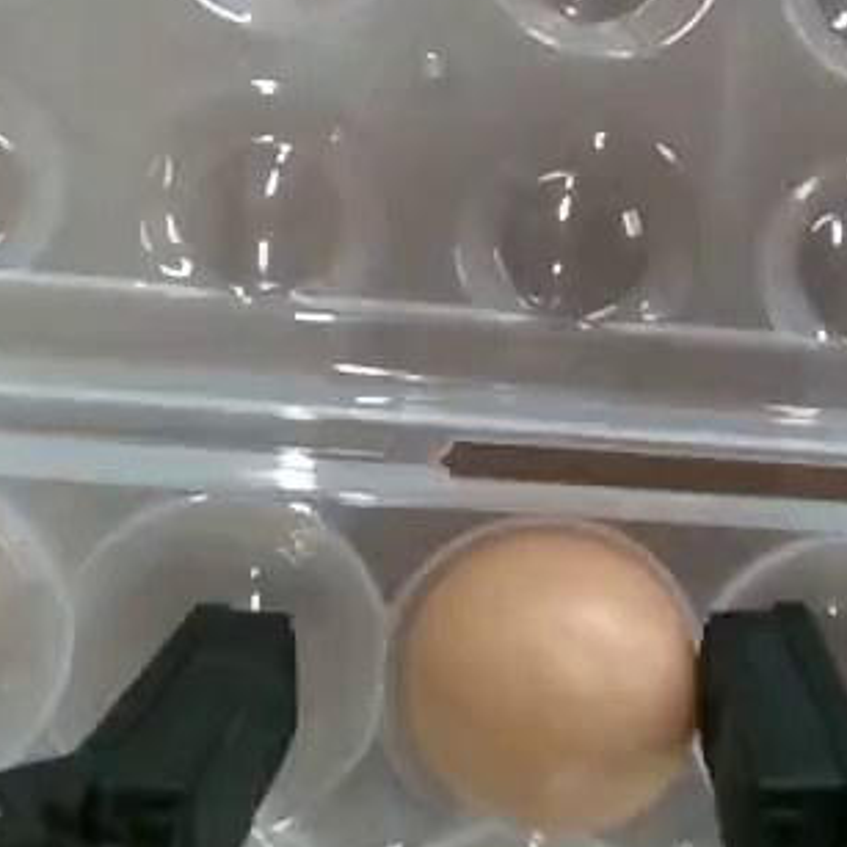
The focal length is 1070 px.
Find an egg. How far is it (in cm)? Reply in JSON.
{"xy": [550, 644], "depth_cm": 14.7}
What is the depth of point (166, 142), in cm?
16.2
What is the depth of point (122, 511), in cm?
15.6
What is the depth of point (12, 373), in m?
0.148
